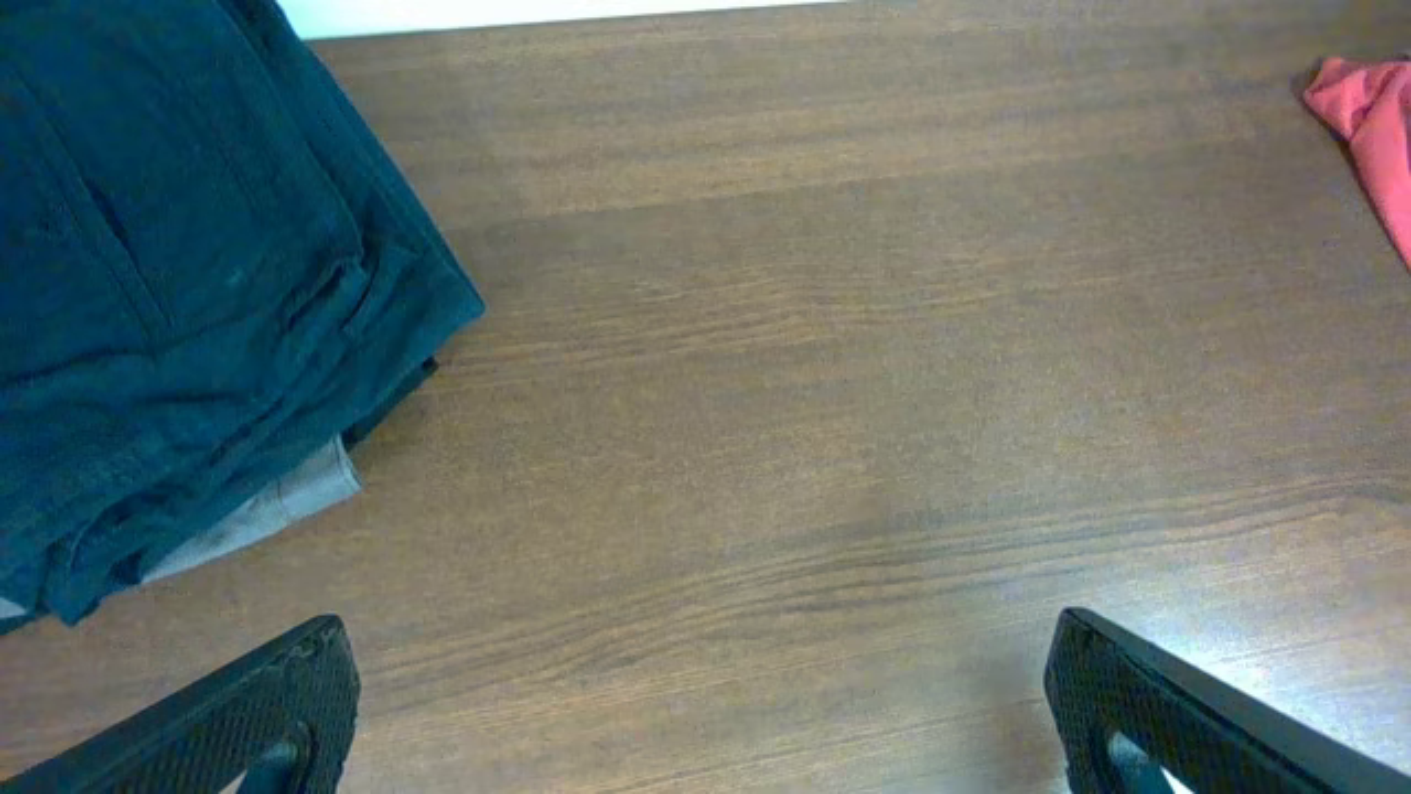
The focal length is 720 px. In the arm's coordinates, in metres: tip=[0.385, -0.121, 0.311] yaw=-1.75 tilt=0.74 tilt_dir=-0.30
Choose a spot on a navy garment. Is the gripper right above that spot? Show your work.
Navy garment: at (237, 290)
Spot straight below the gripper: (643, 611)
Error right in the image ≈ -0.213 m
Error up in the image ≈ 0.157 m
Image right, in the arm's axes = (cos(yaw), sin(yaw)) = (cos(-1.75), sin(-1.75)) = (-0.178, -0.984)
Image up, in the arm's axes = (-sin(yaw), cos(yaw)) = (0.984, -0.178)
Move = error right × image right + error up × image up = -0.213 × (-0.178, -0.984) + 0.157 × (0.984, -0.178) = (0.192, 0.182) m
Goal = tip + move = (0.385, -0.121) + (0.192, 0.182) = (0.577, 0.061) m
Distance to move = √(0.192² + 0.182²) = 0.265 m
Lined up (within 0.02 m)? 0.265 ≥ 0.02, so no
